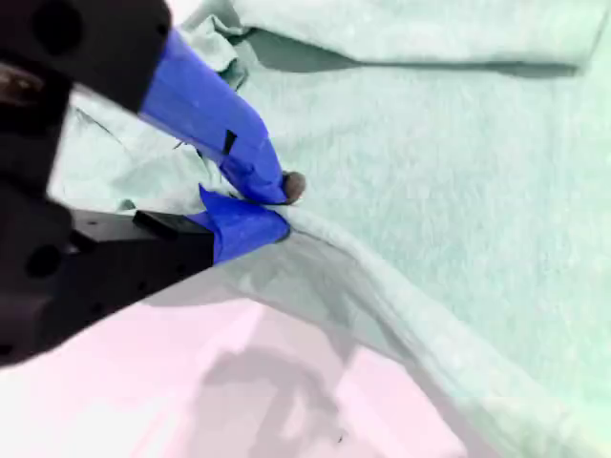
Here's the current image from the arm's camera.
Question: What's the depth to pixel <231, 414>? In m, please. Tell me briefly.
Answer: 0.183 m or so.

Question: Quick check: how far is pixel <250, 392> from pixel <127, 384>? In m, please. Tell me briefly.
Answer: Looks like 0.079 m.

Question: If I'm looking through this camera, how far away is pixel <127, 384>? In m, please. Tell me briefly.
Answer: Approximately 0.217 m.

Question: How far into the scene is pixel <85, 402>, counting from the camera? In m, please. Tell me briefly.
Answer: Close to 0.227 m.

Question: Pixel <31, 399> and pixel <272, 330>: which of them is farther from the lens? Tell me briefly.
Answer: Pixel <31, 399>, I'd say.

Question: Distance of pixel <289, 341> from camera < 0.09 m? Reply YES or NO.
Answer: NO

